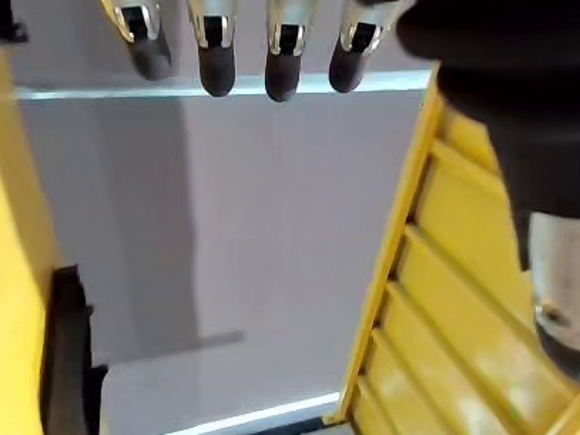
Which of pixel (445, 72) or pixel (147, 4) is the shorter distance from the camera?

pixel (445, 72)

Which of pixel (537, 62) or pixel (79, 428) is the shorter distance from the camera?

pixel (537, 62)

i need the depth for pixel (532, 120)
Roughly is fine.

7 centimeters

